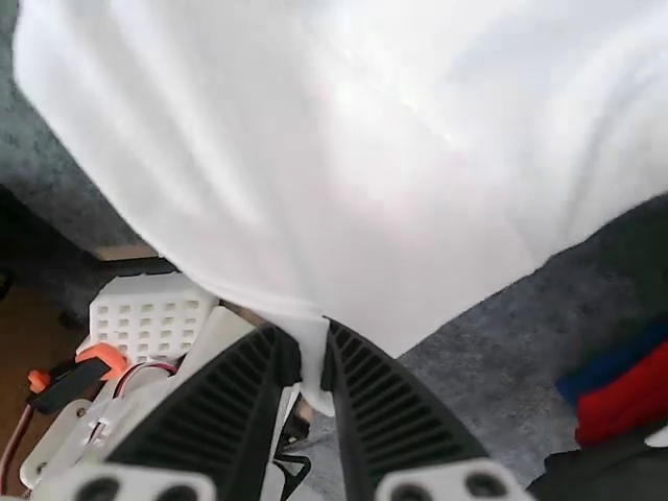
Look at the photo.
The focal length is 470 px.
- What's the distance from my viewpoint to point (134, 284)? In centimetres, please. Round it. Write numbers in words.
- Twenty centimetres.
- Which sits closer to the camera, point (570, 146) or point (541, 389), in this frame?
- Point (570, 146).
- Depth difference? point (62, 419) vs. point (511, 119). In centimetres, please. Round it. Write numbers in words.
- Seven centimetres.
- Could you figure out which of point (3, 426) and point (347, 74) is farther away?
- Point (3, 426).
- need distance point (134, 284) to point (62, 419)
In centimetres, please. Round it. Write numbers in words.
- Seven centimetres.
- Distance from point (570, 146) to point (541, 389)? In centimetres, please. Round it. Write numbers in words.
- Twelve centimetres.
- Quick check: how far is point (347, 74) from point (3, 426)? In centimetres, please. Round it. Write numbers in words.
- Twenty-two centimetres.
